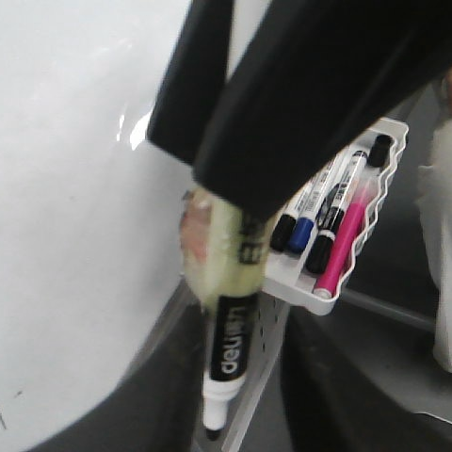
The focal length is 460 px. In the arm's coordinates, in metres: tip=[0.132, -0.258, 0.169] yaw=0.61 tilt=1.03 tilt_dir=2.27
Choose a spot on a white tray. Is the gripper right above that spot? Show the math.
White tray: pixel (393, 141)
Going straight down, the gripper lands at: (244, 343)
Error right in the image: about 0.134 m
Error up in the image: about 0.330 m
Image right, in the arm's axes = (cos(yaw), sin(yaw)) = (cos(0.61), sin(0.61)) = (0.820, 0.573)
Image up, in the arm's axes = (-sin(yaw), cos(yaw)) = (-0.573, 0.820)
Move = error right * image right + error up * image up = 0.134 * (0.820, 0.573) + 0.330 * (-0.573, 0.820) = (-0.079, 0.347) m
Goal = tip + move = (0.132, -0.258) + (-0.079, 0.347) = (0.053, 0.089) m
Distance to move = sqrt((-0.079)^2 + 0.347^2) = 0.356 m
Lined up (within 0.02 m)? 0.356 >= 0.02, so no
